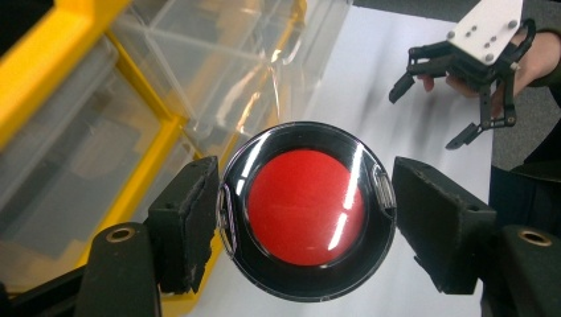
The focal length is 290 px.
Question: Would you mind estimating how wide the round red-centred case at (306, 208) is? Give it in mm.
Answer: 52 millimeters

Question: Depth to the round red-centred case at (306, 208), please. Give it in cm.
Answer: 8.6 centimeters

